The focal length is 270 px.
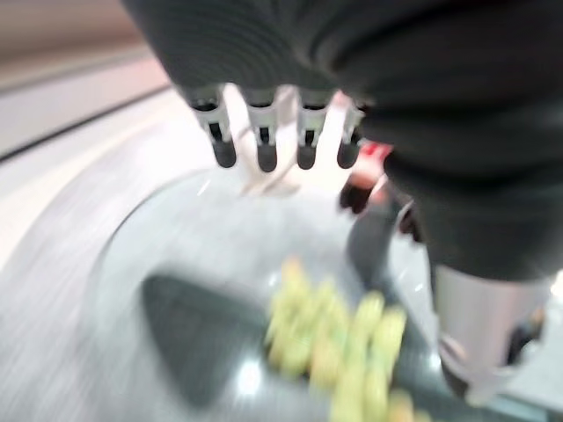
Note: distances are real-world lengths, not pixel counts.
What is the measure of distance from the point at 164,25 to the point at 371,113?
5.1 cm

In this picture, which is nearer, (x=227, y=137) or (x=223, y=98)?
(x=223, y=98)

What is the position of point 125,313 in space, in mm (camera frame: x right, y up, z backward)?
(-154, -79, -258)

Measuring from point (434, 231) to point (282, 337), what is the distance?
0.22 meters

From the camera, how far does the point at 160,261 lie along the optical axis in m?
0.32

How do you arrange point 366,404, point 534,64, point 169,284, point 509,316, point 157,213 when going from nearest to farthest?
point 534,64
point 509,316
point 366,404
point 169,284
point 157,213

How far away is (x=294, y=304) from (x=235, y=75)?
0.22m

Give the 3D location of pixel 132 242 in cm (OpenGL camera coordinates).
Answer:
(-18.8, -1.5, -32.9)

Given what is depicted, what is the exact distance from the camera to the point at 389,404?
216 millimetres

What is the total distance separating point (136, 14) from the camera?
0.06m

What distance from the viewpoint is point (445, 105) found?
0.160 feet

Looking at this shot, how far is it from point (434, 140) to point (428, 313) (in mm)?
355

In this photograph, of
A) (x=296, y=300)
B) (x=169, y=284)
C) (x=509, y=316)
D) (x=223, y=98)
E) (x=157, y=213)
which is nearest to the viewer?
(x=509, y=316)

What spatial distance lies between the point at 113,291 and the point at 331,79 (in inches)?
11.58

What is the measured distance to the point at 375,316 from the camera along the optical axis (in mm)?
261

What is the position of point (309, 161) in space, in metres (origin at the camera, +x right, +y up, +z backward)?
(0.013, 0.041, -0.165)

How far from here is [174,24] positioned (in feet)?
0.20

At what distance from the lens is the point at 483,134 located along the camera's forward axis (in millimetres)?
47

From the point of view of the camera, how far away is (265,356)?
269 millimetres

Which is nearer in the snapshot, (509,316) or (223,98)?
(509,316)

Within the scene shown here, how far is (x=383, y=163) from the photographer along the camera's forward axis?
0.237 feet

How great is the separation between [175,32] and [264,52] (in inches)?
0.83

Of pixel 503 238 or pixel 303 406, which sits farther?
pixel 303 406
